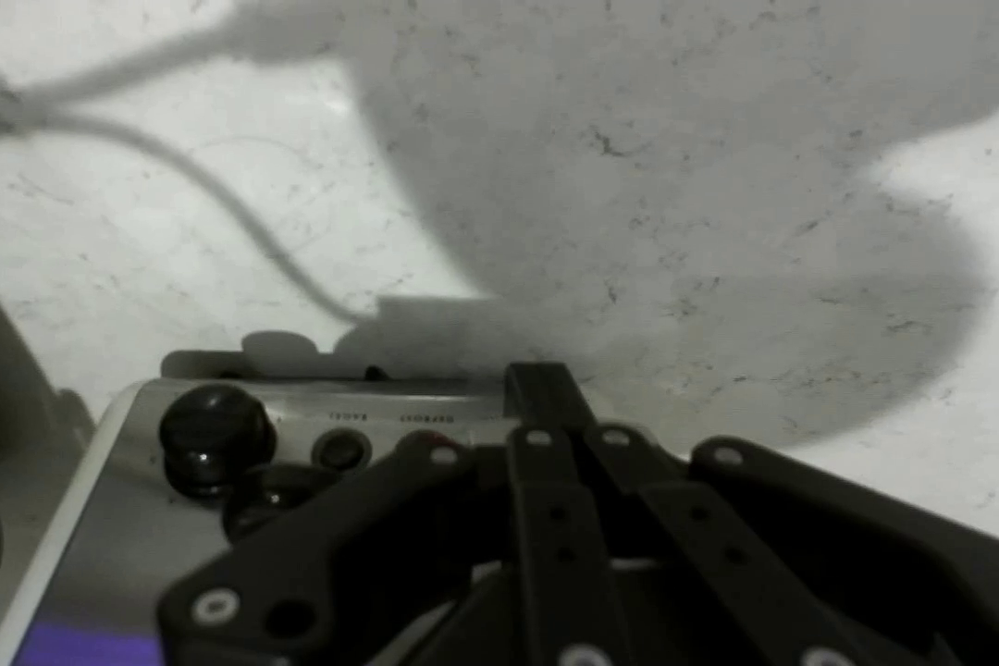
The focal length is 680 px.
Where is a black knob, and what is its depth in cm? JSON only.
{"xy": [215, 426], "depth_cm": 17.3}
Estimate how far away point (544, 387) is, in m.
0.151
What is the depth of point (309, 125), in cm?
16.8
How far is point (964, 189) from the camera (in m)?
0.167
